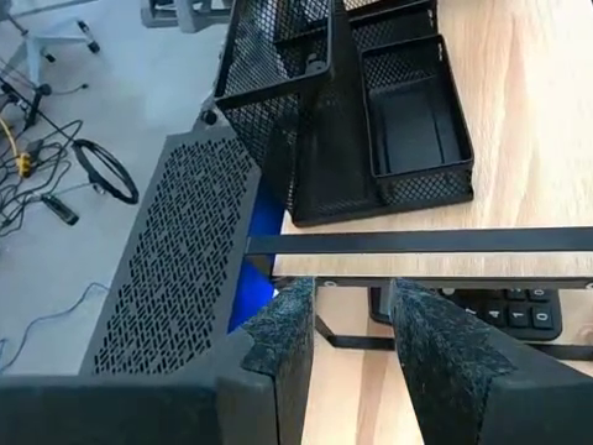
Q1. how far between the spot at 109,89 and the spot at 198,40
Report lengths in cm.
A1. about 56 centimeters

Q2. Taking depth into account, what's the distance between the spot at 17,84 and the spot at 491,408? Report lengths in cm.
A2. about 306 centimeters

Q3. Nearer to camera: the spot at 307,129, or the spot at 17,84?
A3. the spot at 307,129

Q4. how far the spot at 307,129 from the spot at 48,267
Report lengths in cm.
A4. about 173 centimeters

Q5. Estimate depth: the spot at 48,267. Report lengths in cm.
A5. about 161 centimeters

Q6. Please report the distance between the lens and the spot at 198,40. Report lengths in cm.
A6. about 220 centimeters

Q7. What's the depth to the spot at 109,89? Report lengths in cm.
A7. about 224 centimeters

